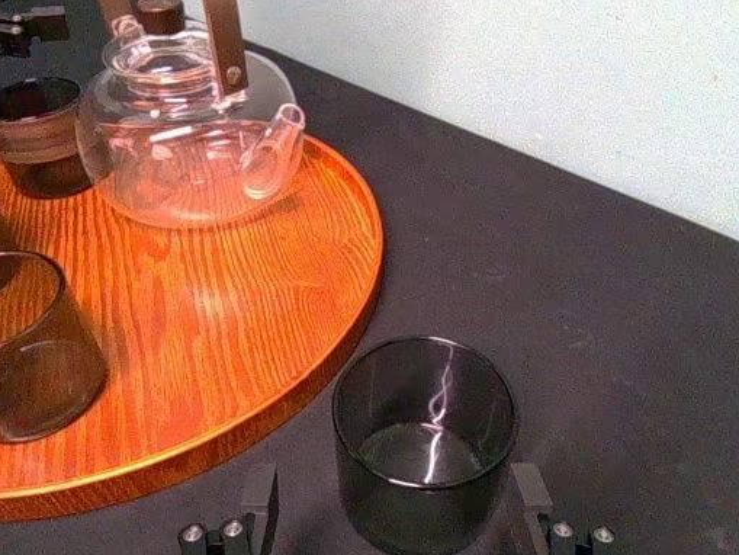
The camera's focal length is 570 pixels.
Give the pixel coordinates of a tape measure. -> This photo doesn't show any tape measure.
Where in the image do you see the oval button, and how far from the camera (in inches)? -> The camera can't see the oval button from here.
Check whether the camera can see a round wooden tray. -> yep
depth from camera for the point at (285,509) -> I'd say 9.0 inches.
